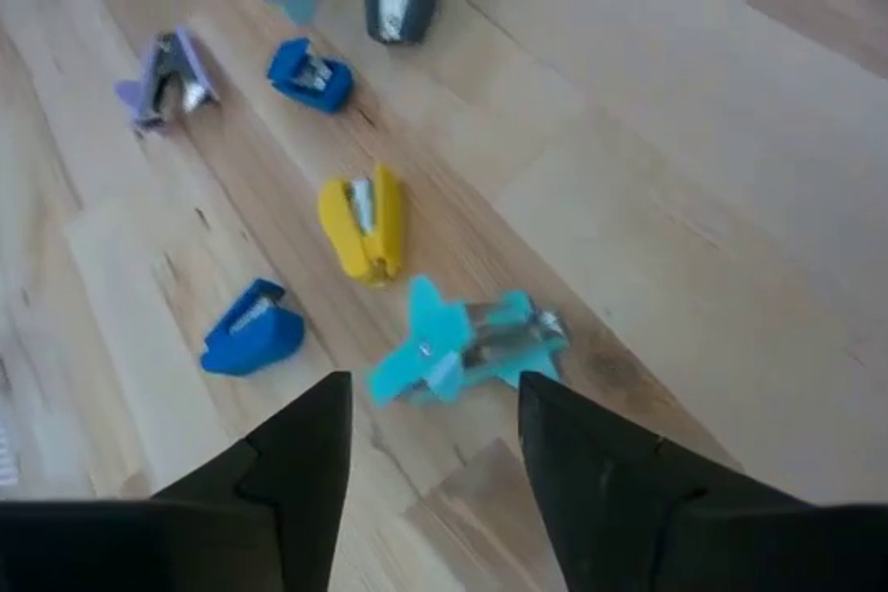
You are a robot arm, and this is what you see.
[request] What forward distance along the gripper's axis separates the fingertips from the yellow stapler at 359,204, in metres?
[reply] 0.084 metres
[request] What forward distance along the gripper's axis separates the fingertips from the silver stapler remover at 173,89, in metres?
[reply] 0.190 metres
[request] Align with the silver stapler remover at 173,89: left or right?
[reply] Left
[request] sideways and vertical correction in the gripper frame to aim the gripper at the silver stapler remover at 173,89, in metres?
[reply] 0.120 metres left, then 0.065 metres up
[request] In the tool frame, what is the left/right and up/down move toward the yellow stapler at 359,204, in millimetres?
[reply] 21 millimetres left, then 24 millimetres up
